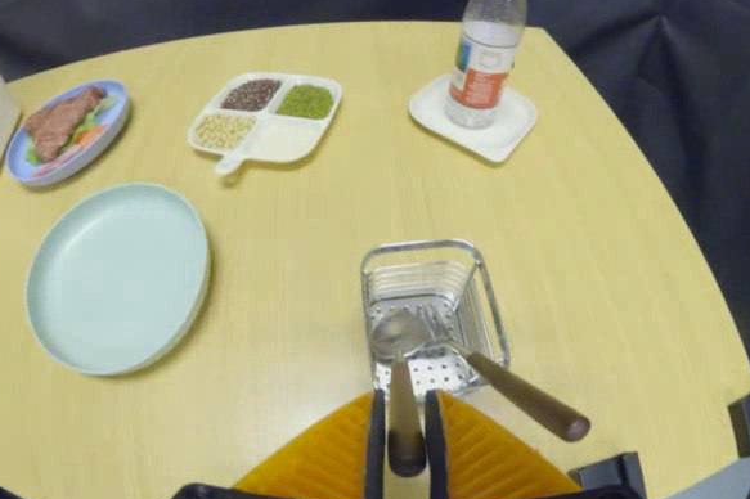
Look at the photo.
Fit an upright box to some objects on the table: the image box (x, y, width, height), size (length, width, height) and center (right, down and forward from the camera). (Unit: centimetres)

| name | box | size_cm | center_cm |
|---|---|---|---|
| white divided dish | [187, 72, 155, 104] | [18.3, 16.3, 1.8] | [-12.8, -16.0, 45.3] |

